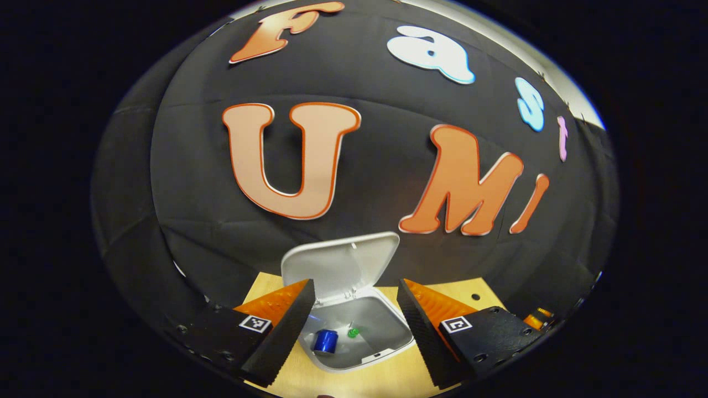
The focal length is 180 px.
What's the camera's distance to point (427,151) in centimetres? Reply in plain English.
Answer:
It's 35.5 cm away.
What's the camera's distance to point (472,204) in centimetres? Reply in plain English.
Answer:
The depth is 42.7 cm.
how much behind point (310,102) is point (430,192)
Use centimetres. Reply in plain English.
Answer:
By about 11.4 cm.
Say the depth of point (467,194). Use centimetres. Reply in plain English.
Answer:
40.8 cm, roughly.
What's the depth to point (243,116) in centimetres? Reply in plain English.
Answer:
Estimated at 29.6 cm.
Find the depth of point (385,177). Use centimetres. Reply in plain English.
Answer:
Around 38.4 cm.
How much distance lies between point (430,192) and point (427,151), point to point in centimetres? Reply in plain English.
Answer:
My estimate is 11.4 cm.
